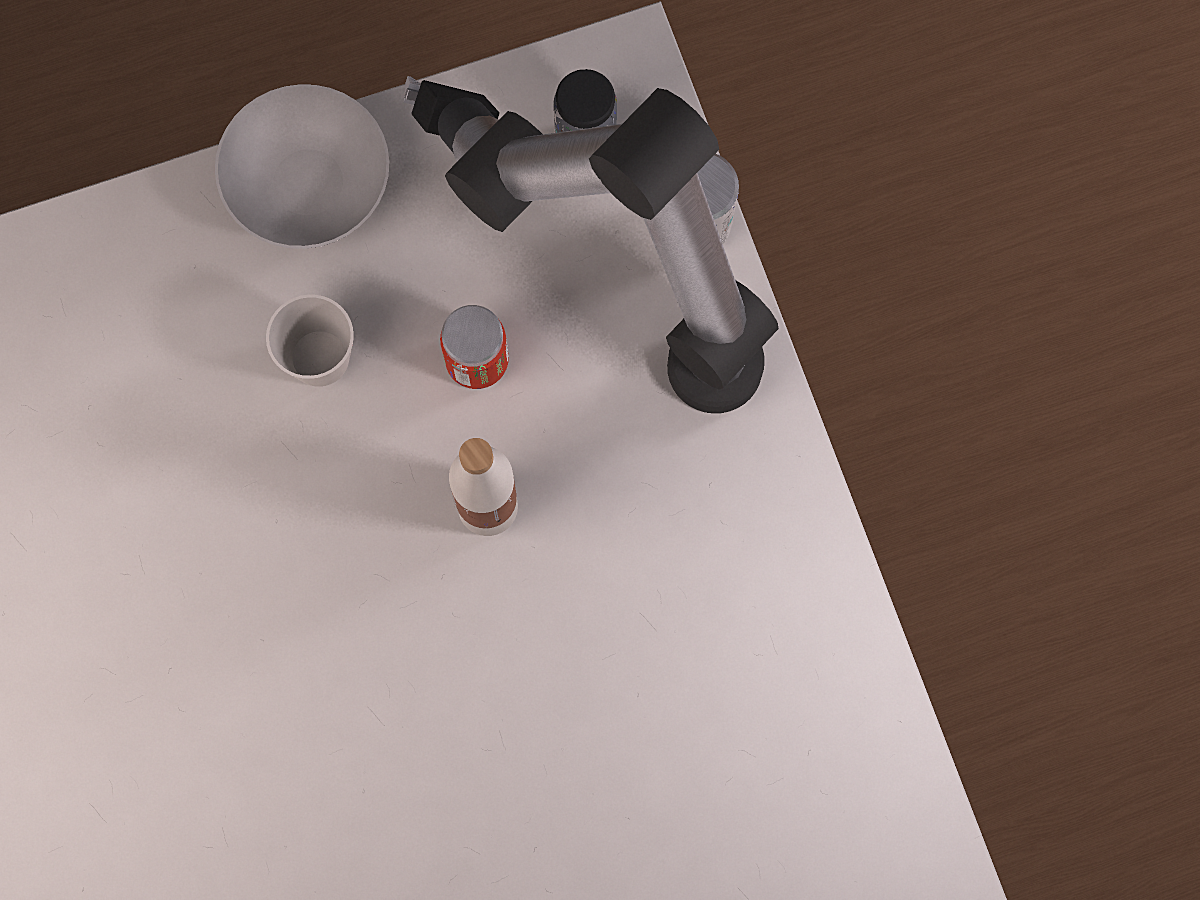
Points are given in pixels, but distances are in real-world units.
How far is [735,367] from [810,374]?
0.984m

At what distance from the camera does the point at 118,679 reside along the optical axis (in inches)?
81.51

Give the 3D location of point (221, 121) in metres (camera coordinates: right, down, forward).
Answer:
(-0.546, -0.474, 3.050)

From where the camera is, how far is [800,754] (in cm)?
205.7

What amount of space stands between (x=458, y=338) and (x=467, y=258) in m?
0.147

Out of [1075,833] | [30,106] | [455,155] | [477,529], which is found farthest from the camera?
[30,106]

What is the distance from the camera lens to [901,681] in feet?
6.803

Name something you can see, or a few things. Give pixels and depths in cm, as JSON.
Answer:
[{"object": "bowl", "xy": [302, 166], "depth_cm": 218.8}, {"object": "bottle", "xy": [483, 488], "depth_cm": 194.2}]

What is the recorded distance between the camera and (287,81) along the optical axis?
3.065 meters

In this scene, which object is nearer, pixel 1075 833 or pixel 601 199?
pixel 601 199

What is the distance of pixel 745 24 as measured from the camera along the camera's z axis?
3.089 m

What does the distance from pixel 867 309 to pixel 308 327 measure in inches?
42.92

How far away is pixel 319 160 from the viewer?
2.190 m

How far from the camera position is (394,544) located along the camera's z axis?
210.2 centimetres

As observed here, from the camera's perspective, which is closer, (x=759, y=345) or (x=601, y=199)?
(x=759, y=345)

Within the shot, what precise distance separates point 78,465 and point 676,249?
0.681m

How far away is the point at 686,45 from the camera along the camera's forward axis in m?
3.081

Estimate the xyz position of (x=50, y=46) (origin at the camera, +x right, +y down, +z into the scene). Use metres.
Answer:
(-0.799, -0.586, 3.076)
